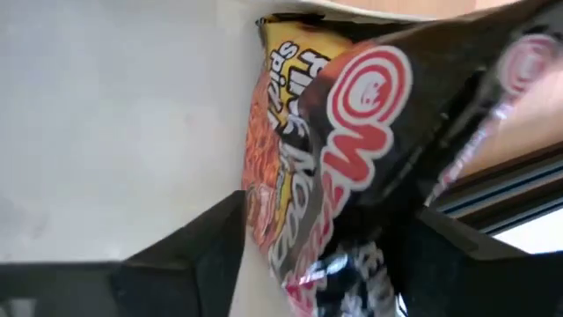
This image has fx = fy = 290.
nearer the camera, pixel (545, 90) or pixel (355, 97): pixel (355, 97)
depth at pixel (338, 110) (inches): 2.9
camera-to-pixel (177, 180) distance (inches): 6.6
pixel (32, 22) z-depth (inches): 4.6
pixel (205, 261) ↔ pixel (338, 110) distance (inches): 1.9
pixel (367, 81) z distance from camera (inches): 2.8
